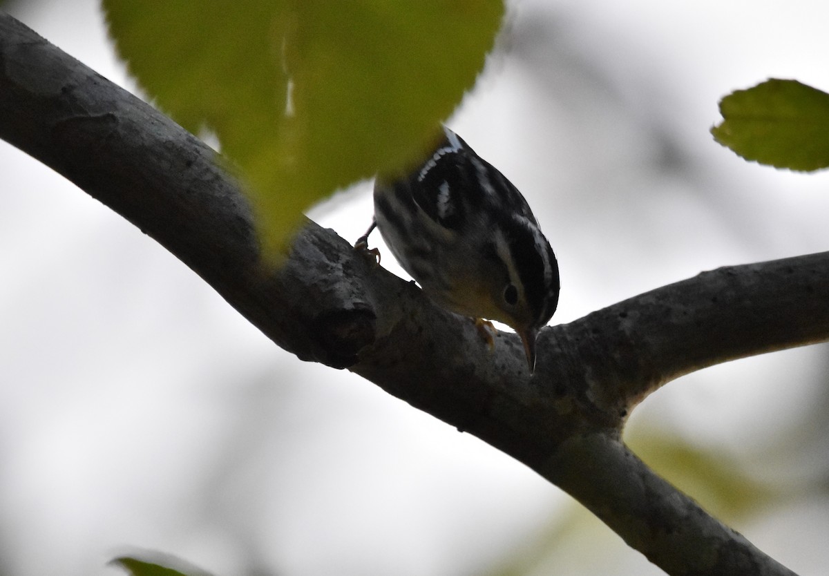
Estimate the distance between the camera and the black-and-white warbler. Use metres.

The estimated depth of the black-and-white warbler from the camera is 0.370 meters.

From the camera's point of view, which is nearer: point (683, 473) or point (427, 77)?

Between point (683, 473) and point (427, 77), the lens is nearest to point (427, 77).

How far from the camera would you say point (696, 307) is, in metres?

The depth of point (696, 307) is 0.312 meters.

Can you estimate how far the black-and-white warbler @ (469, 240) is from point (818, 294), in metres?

Point (818, 294) and the black-and-white warbler @ (469, 240) are 0.106 meters apart.

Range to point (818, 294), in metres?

The range from the camera to point (818, 294) is 0.306 meters.

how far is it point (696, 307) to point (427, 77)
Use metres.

Measured in 3D, the distance from point (696, 307) to point (427, 77) is 0.172 meters.

